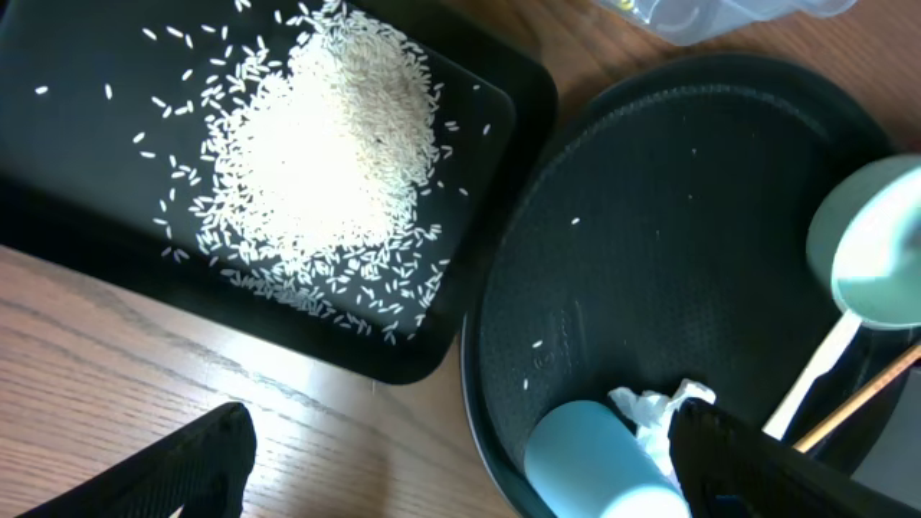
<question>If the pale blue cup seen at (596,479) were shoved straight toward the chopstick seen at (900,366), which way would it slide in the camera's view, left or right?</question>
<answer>right</answer>
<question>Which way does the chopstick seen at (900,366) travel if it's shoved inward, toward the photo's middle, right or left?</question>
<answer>left</answer>
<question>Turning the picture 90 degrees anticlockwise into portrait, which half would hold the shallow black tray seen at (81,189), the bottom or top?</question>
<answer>bottom</answer>
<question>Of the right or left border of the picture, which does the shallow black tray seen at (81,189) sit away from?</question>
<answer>right</answer>
